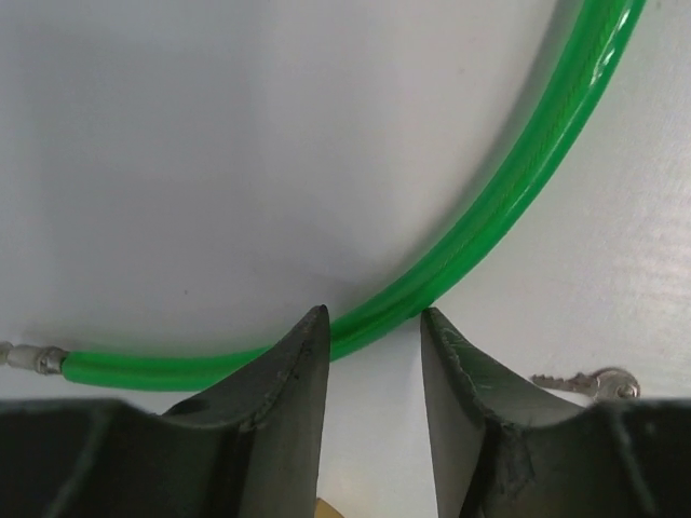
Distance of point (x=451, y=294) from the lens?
about 144 mm
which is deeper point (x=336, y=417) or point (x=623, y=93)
point (x=336, y=417)
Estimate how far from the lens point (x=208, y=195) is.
about 150 mm
